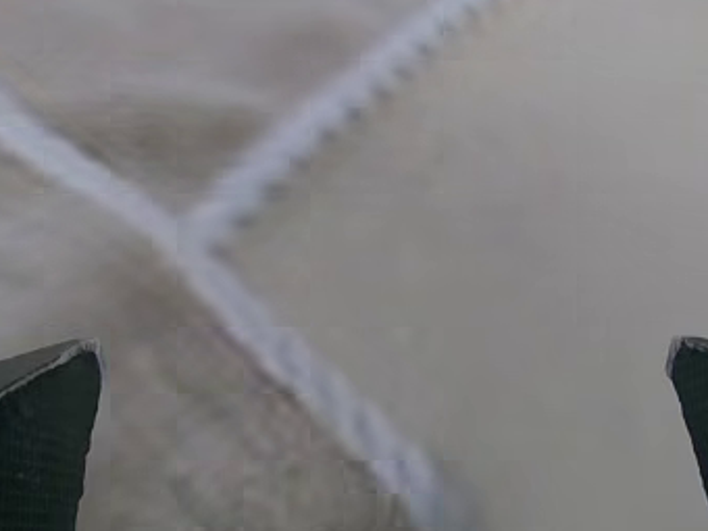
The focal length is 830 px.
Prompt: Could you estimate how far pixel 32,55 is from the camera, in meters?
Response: Depth: 0.201 meters.

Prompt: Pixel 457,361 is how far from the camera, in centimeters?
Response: 14.8 centimeters.

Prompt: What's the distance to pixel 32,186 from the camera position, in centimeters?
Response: 17.2 centimeters, roughly.

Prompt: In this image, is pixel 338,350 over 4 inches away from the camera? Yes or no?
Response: Yes.

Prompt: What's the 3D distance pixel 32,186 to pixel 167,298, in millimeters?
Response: About 45 millimeters, straight-line.

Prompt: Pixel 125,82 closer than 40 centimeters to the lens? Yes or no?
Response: Yes.

